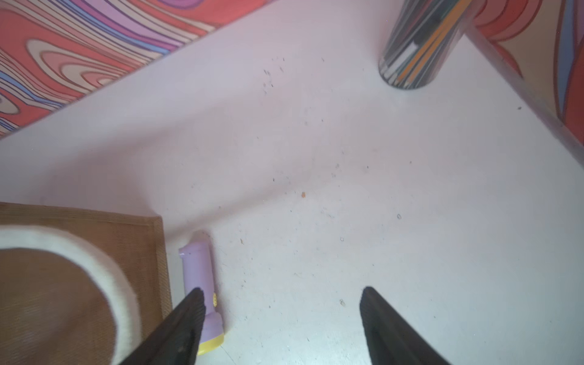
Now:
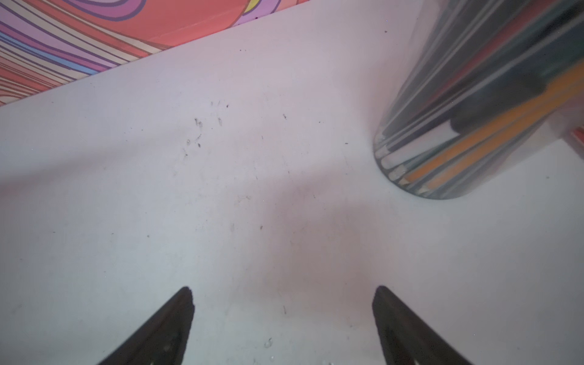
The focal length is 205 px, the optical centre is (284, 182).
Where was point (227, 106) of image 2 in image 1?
[282, 59]
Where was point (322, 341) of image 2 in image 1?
[364, 160]
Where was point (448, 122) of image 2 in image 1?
[413, 41]
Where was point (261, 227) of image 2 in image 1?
[322, 121]
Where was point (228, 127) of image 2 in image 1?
[287, 72]
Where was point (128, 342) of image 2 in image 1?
on the gripper
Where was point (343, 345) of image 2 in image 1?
[374, 159]
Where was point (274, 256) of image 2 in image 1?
[333, 132]
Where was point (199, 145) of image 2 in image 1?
[272, 85]
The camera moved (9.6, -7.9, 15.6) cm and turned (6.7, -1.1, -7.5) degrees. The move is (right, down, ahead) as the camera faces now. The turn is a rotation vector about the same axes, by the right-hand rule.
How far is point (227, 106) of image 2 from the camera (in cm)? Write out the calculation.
In image 1: (282, 59)
Lens distortion: small, but non-square pixels can throw off triangulation
Depth ≈ 24.3 cm
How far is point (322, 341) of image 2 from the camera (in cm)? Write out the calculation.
In image 1: (364, 160)
Lens distortion: small, but non-square pixels can throw off triangulation
Depth ≈ 13.8 cm
